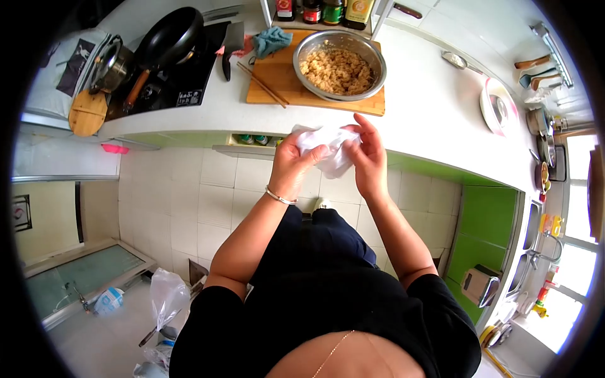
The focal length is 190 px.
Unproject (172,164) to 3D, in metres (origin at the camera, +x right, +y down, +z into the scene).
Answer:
(-1.062, -0.231, 1.226)

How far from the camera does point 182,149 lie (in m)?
1.240

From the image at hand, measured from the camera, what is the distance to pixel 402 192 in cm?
132.5

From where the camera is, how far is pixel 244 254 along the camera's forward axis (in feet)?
1.009

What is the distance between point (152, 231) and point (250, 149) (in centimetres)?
131.2

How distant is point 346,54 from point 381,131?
27.7cm

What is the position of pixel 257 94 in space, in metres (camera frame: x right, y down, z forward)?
(-0.156, -0.306, 0.528)

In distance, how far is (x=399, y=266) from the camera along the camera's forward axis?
0.346 m

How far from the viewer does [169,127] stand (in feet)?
1.942

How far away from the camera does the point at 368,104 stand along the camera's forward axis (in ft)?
1.749

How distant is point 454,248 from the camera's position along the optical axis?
1.245 meters

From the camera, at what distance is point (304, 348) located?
0.141 metres

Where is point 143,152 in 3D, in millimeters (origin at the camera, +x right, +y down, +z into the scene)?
(-1488, -372, 1247)

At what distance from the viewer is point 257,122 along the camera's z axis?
0.554 m
